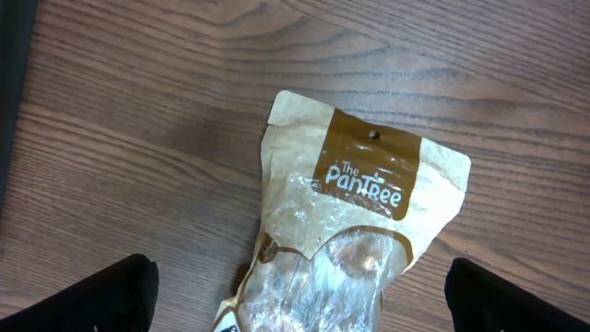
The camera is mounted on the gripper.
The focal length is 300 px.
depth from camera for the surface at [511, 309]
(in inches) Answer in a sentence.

The z-distance from the camera to the surface at [511, 309] is 2.7 inches.

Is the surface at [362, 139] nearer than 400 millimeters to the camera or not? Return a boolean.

true

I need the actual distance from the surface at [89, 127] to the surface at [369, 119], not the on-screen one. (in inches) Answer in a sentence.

The straight-line distance between the surface at [89, 127] and the surface at [369, 119] is 8.4 inches.

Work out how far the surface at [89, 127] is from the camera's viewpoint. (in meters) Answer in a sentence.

The surface at [89, 127] appears at a camera distance of 0.229 meters.

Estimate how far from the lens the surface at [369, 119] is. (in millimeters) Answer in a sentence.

The estimated depth of the surface at [369, 119] from the camera is 226 millimeters.

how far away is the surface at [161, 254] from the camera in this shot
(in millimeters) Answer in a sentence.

The surface at [161, 254] lies at roughly 249 millimeters from the camera.

